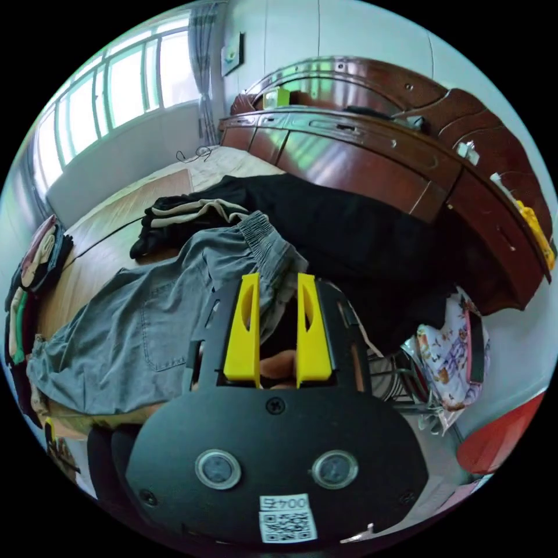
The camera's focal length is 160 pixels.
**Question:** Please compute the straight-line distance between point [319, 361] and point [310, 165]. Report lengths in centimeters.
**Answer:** ~72.8 cm.

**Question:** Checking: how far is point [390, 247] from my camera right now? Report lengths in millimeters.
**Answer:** ~337 mm.

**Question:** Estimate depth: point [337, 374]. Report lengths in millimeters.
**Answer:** ~59 mm.

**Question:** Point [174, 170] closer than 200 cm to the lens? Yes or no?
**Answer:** Yes.

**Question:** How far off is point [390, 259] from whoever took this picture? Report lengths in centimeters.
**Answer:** ~33.0 cm.

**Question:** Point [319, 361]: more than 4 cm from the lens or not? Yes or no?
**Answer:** Yes.

